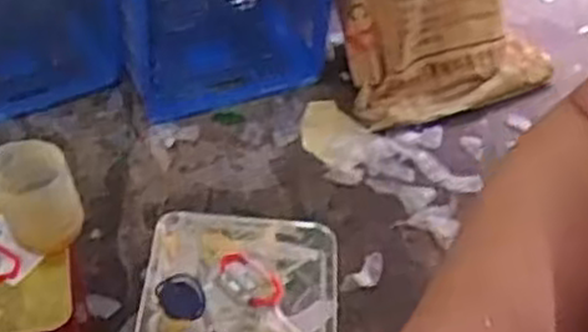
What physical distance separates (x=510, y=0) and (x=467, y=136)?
59.5 centimetres

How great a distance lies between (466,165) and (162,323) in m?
0.930

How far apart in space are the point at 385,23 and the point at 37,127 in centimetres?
79.7

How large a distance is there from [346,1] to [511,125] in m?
0.438

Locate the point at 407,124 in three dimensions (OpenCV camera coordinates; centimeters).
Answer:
(24.0, -9.2, 191.8)

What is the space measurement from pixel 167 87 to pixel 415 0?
575 mm

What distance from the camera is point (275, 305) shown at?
3.570 feet

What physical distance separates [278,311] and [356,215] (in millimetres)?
633

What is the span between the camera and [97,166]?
1.679 meters

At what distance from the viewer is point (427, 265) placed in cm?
163.9

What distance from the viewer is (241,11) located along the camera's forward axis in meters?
2.070

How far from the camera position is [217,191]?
67.57 inches

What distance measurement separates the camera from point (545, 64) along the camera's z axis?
207.1cm

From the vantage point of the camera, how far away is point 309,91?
199.0 cm

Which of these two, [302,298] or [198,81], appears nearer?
[302,298]

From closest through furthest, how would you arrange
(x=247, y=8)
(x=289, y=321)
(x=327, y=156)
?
(x=289, y=321) → (x=327, y=156) → (x=247, y=8)

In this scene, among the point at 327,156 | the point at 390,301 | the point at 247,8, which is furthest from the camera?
the point at 247,8

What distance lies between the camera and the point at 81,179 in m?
1.642

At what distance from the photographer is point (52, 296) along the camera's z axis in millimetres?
1059

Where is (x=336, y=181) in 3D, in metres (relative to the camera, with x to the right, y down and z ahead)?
(0.082, 0.031, 1.754)

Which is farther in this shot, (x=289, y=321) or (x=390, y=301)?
(x=390, y=301)

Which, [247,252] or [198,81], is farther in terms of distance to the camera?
[198,81]

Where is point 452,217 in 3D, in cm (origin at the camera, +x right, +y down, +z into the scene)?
(29.4, 9.8, 170.7)
